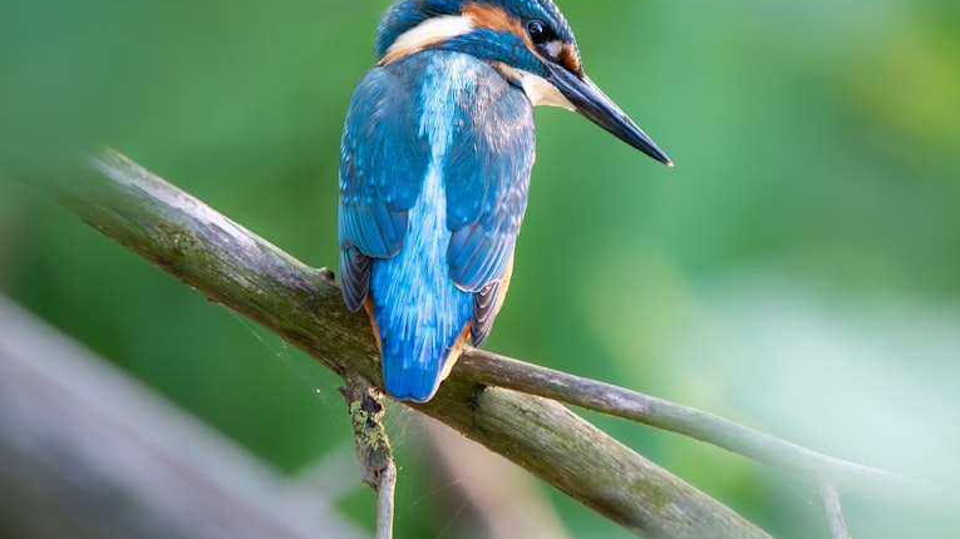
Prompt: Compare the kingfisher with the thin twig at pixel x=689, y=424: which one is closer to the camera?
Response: The thin twig

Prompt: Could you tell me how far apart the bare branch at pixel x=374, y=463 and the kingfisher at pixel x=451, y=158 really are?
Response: 4.2in

